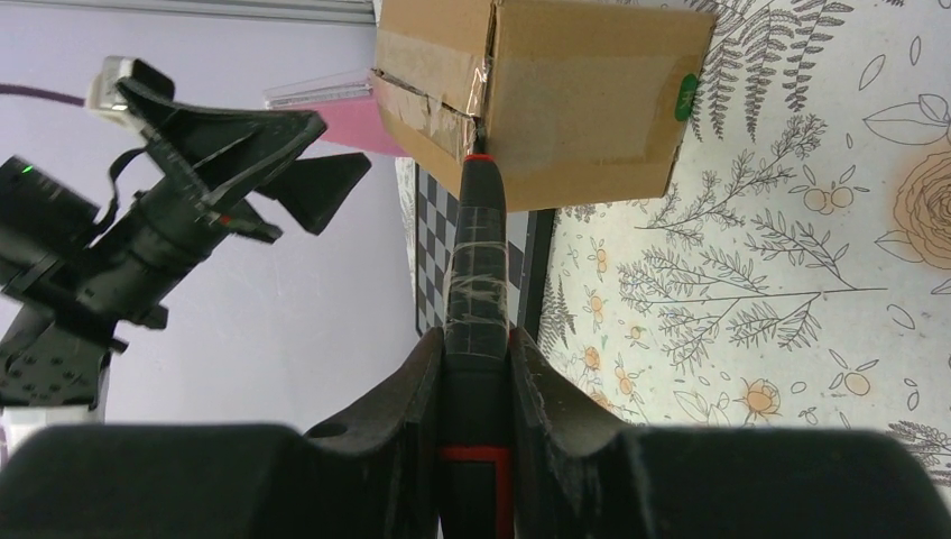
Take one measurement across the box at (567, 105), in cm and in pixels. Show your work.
Physical span ≈ 19.4 cm
Edges: (379, 105), (689, 105)
Apparent span = 689 - 379 = 310 px
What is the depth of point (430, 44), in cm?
25.3
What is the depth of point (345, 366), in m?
0.895
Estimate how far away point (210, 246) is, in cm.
35.0
